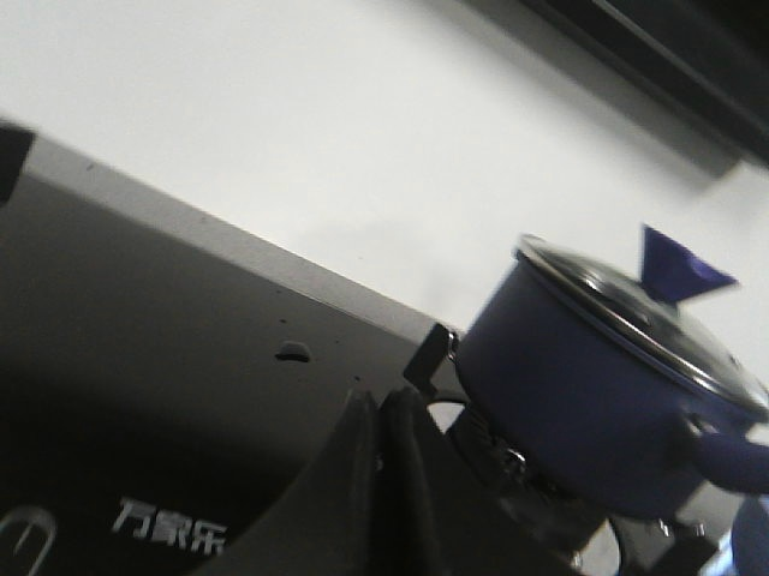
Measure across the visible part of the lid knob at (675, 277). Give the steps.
Actual size ≈ 3.3 cm
Edge pixels: (661, 300), (691, 252)
Size in the image = √((691 − 661)² + (300 − 252)²) = 57 px
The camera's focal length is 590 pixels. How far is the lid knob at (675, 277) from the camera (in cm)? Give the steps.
Distance = focal length × actual size ÷ size in the image = 590 × 3.3 ÷ 57 = 34.2 cm
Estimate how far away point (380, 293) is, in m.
0.620
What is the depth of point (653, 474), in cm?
29.0
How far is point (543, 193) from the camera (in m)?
0.603
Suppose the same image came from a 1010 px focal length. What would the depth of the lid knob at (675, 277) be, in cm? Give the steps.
Distance = focal length × actual size ÷ size in the image = 1010 × 3.3 ÷ 57 = 58.5 cm
